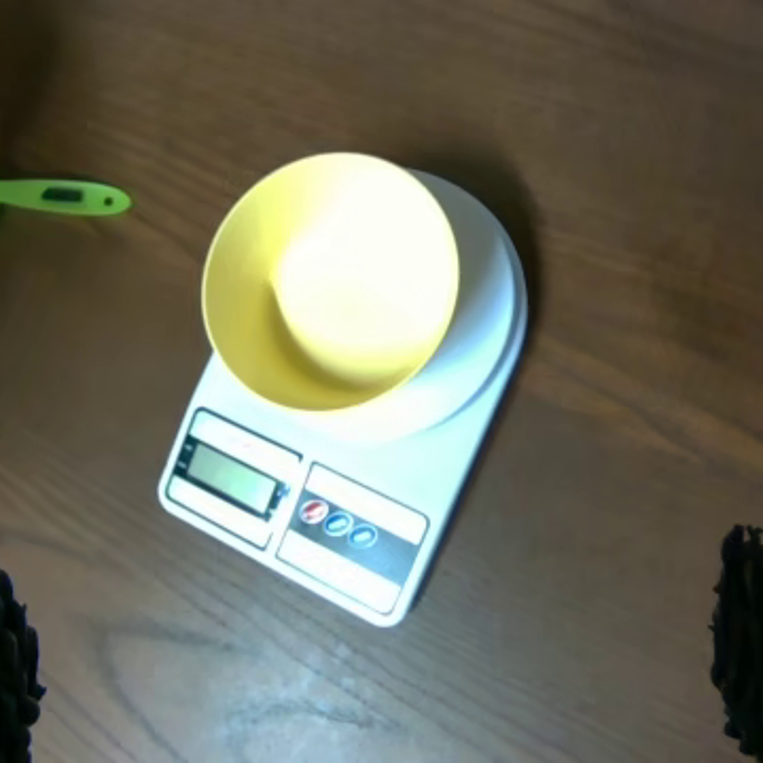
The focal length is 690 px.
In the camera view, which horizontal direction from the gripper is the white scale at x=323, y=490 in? Left.
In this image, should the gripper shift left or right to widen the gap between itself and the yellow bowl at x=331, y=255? Right.
